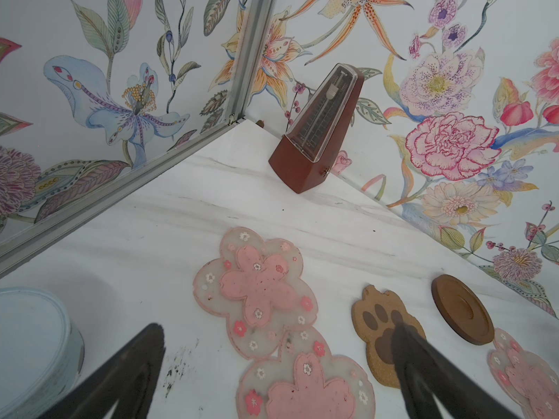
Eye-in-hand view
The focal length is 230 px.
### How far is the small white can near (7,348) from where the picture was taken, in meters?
Approximately 0.144 m

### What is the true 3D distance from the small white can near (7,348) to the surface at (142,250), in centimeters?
Approximately 13.2 cm

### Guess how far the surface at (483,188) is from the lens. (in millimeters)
Approximately 487 mm

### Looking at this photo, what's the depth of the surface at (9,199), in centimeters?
Approximately 25.1 cm

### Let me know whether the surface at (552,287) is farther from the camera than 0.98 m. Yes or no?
No

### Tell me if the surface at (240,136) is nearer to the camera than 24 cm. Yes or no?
No

